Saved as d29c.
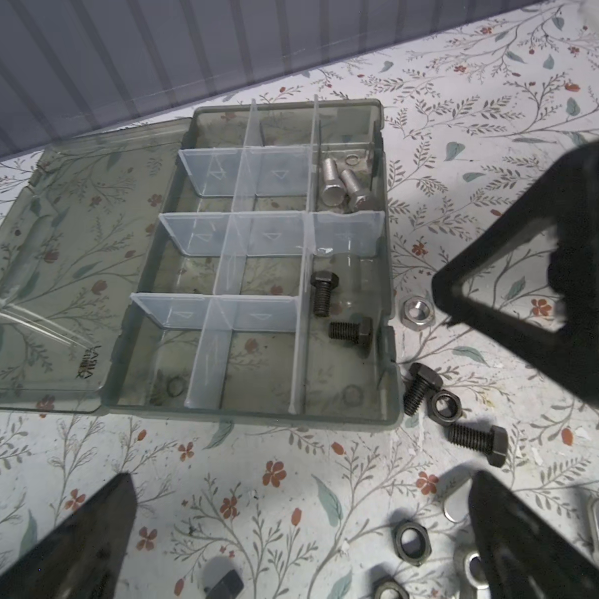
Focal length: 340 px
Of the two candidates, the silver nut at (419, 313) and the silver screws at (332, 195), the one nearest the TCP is the silver nut.
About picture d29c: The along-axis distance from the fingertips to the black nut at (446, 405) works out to 13 cm.
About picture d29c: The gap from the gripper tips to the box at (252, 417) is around 13 cm.
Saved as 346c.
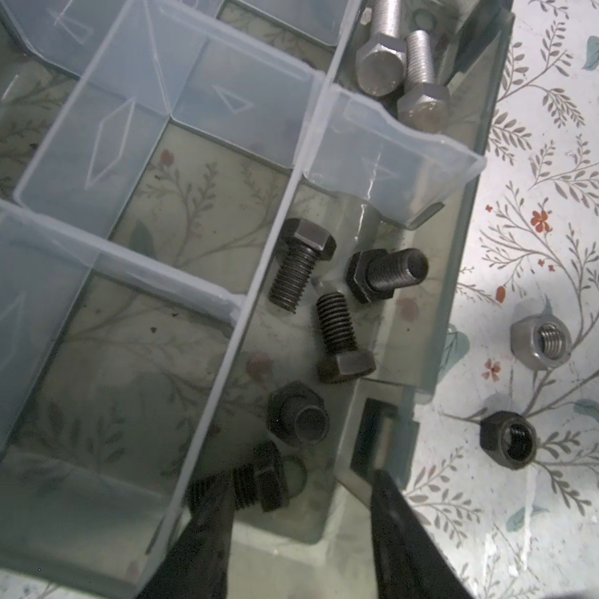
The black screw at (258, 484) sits 3 cm from the gripper's fingertips.
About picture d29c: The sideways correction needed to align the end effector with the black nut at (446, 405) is 11 cm right.
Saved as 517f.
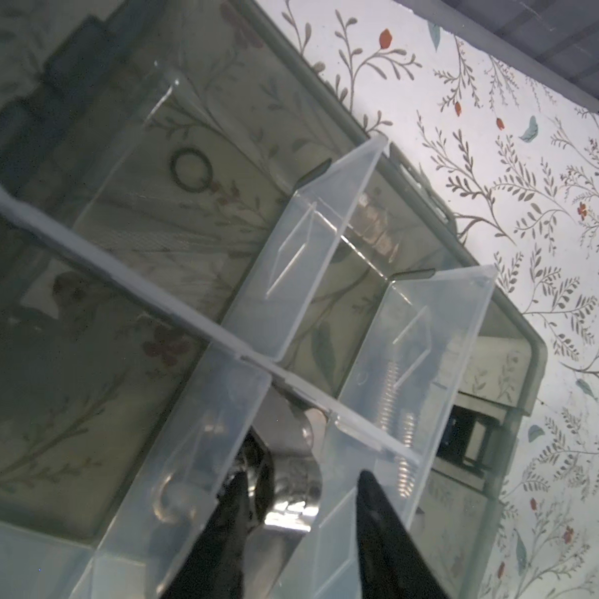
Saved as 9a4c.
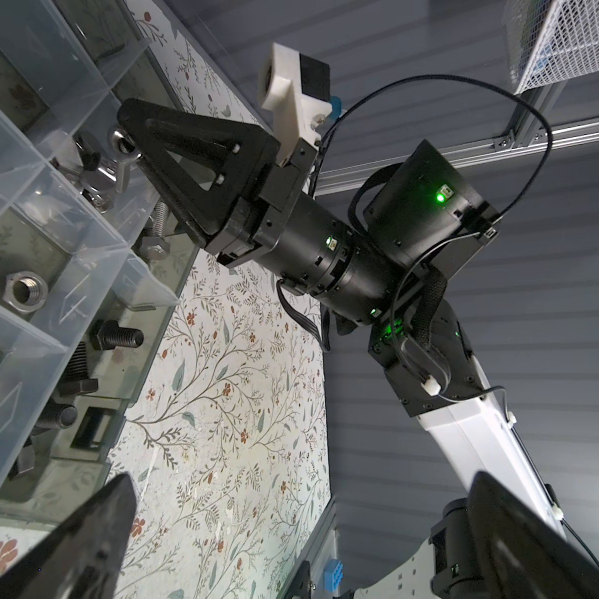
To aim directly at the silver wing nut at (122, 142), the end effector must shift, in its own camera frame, up.
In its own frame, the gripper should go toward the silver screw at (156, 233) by 13 cm left and 0 cm up.
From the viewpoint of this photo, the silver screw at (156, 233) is 30 cm away.
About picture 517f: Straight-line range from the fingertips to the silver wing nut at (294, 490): 1 cm.
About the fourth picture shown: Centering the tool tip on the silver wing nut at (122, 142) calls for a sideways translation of 10 cm left.
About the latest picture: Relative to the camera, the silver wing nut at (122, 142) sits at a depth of 20 cm.
